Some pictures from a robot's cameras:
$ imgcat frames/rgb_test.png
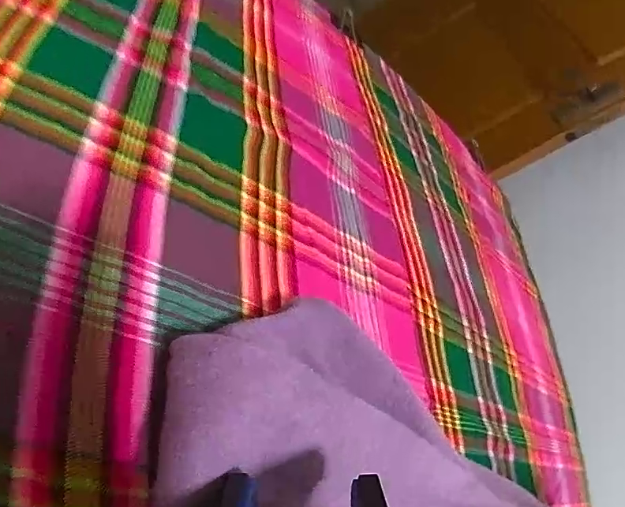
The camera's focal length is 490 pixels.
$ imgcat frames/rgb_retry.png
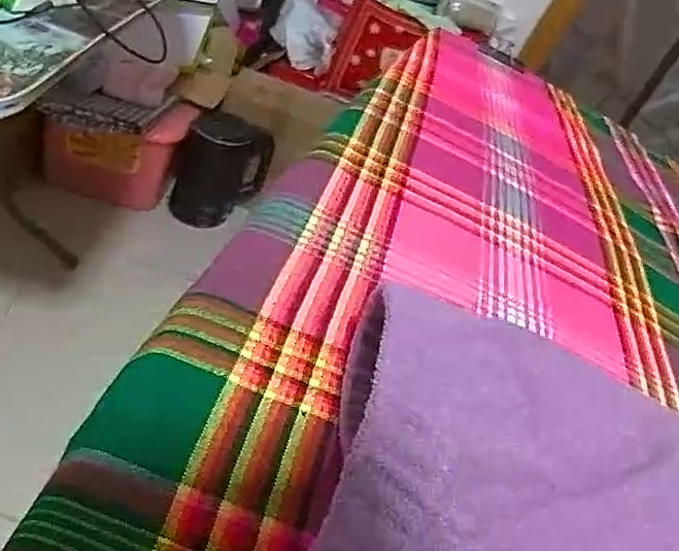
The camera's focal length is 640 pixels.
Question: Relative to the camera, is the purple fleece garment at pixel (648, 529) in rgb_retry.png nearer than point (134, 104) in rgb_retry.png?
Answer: Yes

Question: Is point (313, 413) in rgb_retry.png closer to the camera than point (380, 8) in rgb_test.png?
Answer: Yes

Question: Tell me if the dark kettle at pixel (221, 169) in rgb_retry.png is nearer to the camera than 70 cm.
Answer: No

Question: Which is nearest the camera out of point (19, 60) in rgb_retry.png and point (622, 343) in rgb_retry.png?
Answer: Point (622, 343) in rgb_retry.png

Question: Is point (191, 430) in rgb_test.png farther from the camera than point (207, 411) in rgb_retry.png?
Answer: No

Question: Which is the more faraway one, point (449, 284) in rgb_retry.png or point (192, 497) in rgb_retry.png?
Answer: Point (449, 284) in rgb_retry.png

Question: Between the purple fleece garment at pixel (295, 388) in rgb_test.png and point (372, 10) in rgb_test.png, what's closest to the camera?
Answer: The purple fleece garment at pixel (295, 388) in rgb_test.png

